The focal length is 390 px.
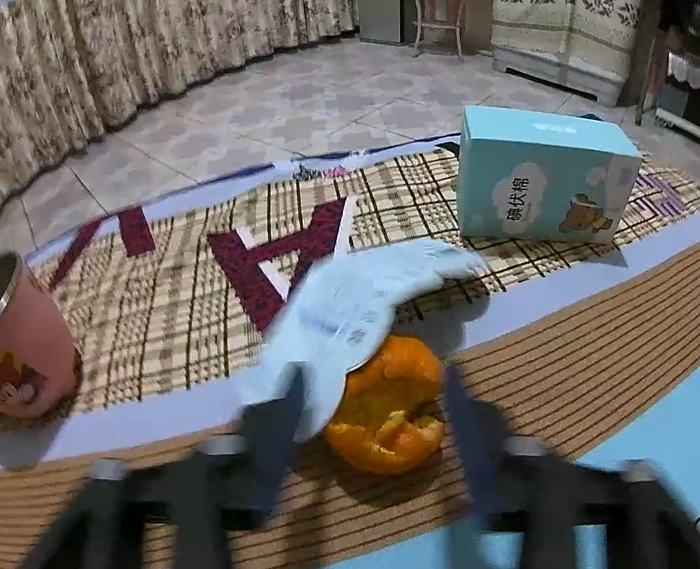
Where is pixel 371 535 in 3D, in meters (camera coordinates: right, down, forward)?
(0.007, 0.095, 0.126)

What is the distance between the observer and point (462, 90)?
63.94 inches

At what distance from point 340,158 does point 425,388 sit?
223 mm

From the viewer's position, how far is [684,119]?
1.30 metres

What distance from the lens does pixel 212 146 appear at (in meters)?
1.41

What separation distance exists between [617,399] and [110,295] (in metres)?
0.29

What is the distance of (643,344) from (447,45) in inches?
101.40

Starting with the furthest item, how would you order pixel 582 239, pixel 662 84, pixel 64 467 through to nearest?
pixel 662 84 > pixel 582 239 > pixel 64 467

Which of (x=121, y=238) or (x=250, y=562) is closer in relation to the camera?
(x=250, y=562)

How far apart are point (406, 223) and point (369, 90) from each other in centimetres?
166.8

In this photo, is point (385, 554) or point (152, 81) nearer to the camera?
point (385, 554)

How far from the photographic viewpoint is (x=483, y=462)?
0.07 meters

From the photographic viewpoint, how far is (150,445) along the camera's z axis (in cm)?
15.4

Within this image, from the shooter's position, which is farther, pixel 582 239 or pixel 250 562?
pixel 582 239

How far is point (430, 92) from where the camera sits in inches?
63.52

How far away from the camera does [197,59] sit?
6.187 ft

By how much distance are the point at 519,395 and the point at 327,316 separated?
9.4cm

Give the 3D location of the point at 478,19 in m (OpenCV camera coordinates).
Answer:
(0.784, -1.669, 1.959)

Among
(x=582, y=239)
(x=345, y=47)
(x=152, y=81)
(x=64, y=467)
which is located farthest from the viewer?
(x=345, y=47)

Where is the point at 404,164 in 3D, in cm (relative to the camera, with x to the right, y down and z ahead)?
(4.1, -9.3, 29.0)

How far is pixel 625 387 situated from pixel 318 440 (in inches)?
5.86

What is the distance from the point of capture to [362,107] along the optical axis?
1.53 metres

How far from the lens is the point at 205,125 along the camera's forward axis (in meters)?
1.57
